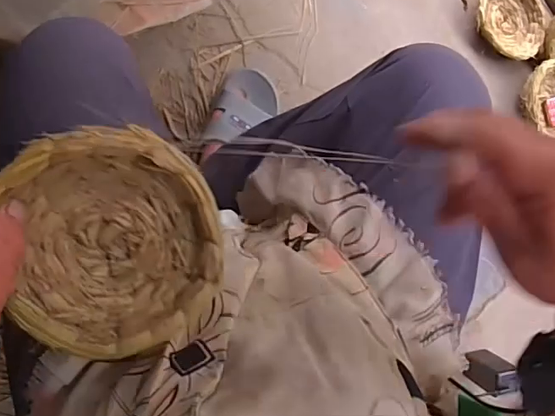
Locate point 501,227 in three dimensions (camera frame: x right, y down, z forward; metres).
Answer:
(0.115, 0.011, 0.248)

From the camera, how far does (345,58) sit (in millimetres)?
935

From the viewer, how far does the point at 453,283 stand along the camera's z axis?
1.577ft

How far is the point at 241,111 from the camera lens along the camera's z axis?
820 millimetres

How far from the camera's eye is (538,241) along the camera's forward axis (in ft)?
0.791

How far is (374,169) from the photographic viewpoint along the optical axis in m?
0.480

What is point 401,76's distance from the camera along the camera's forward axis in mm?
479

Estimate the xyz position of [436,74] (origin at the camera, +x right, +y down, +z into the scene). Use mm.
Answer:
(155, -126, 472)

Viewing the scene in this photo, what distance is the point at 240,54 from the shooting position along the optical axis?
0.878 metres

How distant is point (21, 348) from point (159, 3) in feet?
1.273

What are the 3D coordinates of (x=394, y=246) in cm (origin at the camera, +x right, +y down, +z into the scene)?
(10.8, 3.6, 47.1)

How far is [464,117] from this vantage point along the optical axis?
0.258m

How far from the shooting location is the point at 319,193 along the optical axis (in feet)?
1.694
